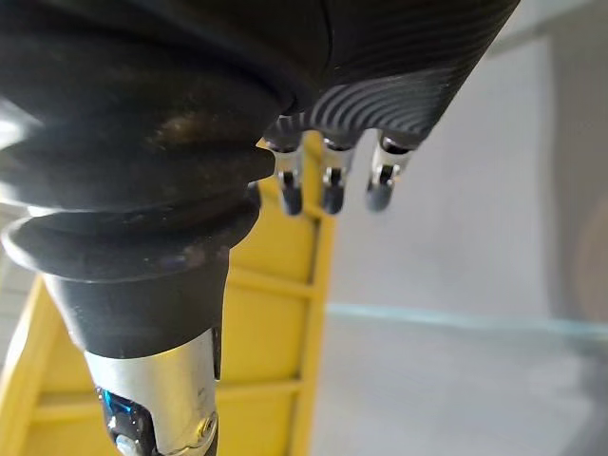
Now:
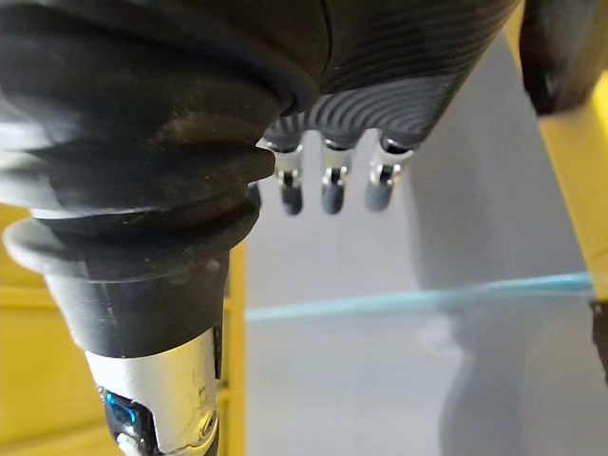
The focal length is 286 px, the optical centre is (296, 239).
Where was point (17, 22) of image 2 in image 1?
on the gripper
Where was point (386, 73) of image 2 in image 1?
on the gripper
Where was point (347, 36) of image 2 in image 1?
on the gripper
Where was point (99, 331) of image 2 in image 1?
on the gripper
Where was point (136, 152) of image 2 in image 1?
on the gripper
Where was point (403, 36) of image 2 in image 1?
on the gripper
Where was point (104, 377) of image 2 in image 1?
on the gripper
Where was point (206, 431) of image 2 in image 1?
on the gripper
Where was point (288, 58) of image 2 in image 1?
on the gripper
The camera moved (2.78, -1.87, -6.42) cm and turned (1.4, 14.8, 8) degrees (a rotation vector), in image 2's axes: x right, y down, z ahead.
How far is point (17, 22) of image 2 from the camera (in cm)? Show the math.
In image 1: it moves with the camera, so can't triangulate
Estimated depth: about 3.8 cm
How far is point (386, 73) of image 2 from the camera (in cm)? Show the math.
In image 1: it moves with the camera, so can't triangulate
Estimated depth: about 7.8 cm
